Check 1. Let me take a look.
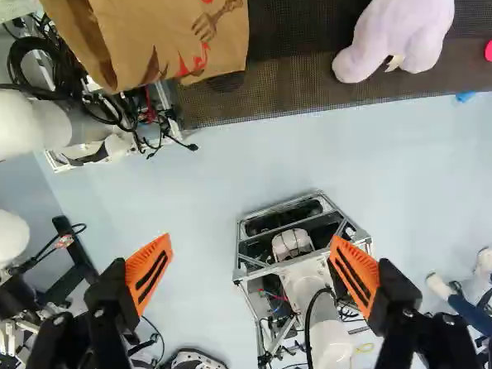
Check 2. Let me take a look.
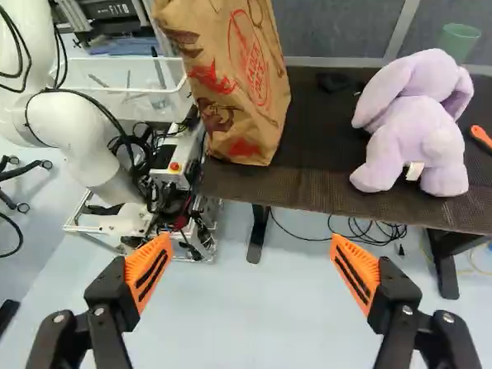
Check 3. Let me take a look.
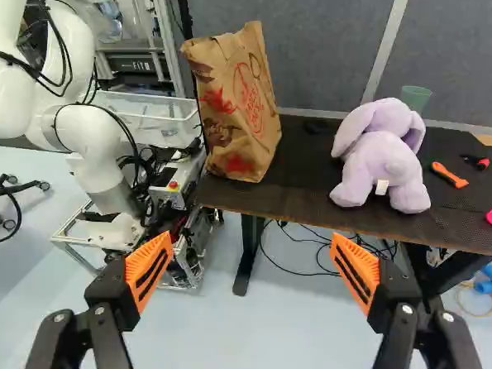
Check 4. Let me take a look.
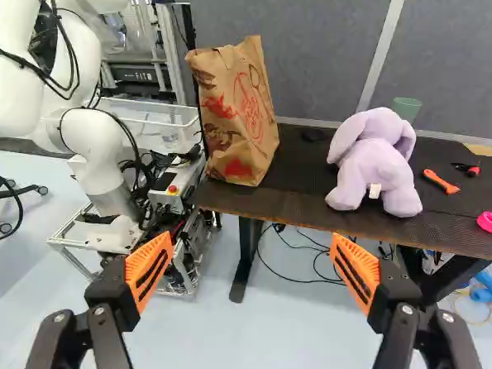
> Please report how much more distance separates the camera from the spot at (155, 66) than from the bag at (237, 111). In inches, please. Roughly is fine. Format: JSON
{"estimate_in": 89}
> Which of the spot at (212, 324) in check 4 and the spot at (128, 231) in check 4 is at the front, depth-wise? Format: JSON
{"estimate": "spot at (128, 231) in check 4"}
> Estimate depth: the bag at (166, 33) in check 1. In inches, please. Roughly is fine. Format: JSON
{"estimate_in": 8}
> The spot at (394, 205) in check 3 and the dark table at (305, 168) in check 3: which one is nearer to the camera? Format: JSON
{"estimate": "spot at (394, 205) in check 3"}
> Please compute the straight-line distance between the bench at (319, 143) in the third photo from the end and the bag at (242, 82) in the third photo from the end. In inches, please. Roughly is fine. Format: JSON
{"estimate_in": 10}
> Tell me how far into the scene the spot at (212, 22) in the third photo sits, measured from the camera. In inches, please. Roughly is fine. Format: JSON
{"estimate_in": 35}
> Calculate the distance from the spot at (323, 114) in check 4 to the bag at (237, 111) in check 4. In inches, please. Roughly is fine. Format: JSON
{"estimate_in": 27}
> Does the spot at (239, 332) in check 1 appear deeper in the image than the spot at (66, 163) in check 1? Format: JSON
{"estimate": true}
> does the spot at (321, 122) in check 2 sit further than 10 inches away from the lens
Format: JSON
{"estimate": true}
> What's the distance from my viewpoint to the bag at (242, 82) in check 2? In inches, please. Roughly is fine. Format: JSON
{"estimate_in": 15}
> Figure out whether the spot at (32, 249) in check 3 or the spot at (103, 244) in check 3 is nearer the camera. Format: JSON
{"estimate": "spot at (103, 244) in check 3"}
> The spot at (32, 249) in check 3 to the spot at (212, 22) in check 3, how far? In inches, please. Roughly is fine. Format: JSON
{"estimate_in": 61}
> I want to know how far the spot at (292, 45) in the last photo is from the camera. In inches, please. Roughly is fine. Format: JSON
{"estimate_in": 35}
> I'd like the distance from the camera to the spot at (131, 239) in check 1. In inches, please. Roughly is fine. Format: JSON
{"estimate_in": 51}
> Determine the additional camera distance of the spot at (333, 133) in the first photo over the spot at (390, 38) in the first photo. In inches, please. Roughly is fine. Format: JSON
{"estimate_in": 30}
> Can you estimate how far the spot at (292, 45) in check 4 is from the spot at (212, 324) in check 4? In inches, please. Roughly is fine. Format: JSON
{"estimate_in": 49}
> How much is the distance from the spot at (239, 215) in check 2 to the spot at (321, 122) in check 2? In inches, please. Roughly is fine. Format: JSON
{"estimate_in": 27}
